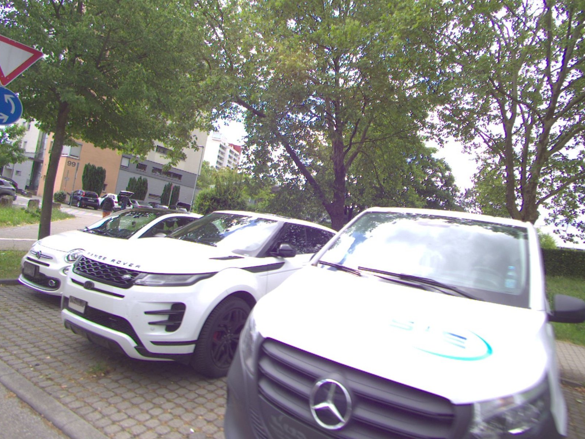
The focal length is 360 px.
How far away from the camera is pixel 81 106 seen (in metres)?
6.44

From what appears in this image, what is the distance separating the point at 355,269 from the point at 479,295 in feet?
2.66

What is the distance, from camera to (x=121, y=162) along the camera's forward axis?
146 feet

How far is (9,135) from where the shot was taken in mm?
30389

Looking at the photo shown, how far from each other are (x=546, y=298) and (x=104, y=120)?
8.72m

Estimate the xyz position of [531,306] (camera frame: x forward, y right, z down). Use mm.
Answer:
(2044, 1419, 496)

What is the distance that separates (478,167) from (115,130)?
2080 cm

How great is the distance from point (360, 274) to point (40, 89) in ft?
25.2

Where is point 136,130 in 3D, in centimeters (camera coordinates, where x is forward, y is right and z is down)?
(907, -377, -208)

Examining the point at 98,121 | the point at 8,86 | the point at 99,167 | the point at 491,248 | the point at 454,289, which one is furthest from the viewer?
the point at 99,167

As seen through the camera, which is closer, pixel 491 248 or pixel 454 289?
pixel 454 289

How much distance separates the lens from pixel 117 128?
8.49 m

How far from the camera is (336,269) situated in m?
2.71

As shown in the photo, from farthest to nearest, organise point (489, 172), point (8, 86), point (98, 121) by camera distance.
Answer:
point (489, 172)
point (98, 121)
point (8, 86)

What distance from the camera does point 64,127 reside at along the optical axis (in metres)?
8.06

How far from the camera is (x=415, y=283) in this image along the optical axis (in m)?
2.36

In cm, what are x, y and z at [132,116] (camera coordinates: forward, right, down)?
(989, -421, -260)

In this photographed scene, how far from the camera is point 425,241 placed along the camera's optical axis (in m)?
3.85

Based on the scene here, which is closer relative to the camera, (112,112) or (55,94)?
(55,94)

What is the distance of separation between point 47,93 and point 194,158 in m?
44.7

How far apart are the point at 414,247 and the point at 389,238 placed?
302 mm

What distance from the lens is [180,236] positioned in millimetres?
4890

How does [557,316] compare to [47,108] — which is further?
[47,108]
